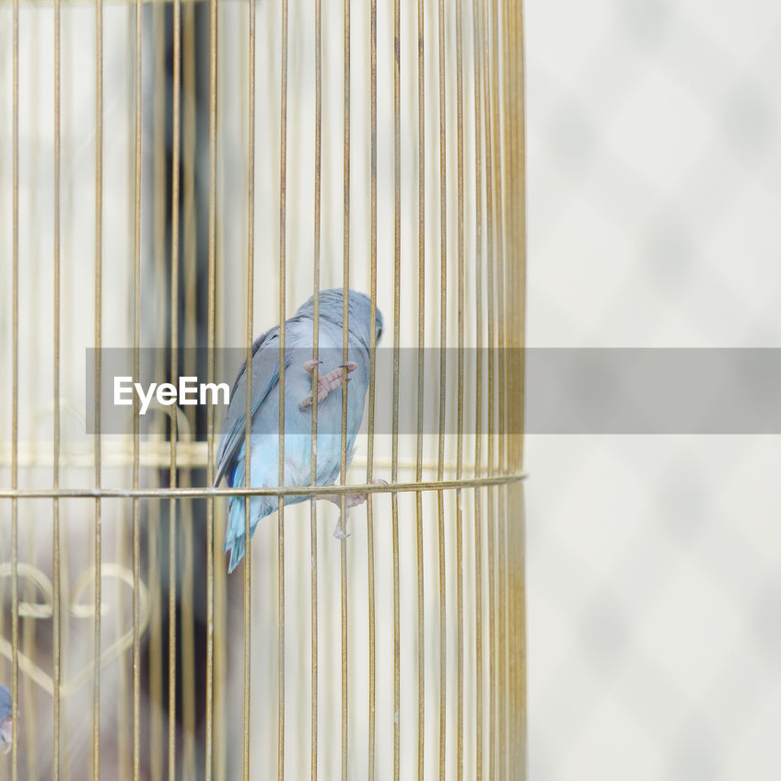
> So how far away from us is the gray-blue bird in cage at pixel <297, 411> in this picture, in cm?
about 66.3cm
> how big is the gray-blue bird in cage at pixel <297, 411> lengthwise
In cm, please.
about 11.9cm
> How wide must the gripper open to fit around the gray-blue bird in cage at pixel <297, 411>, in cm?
about 5.1cm
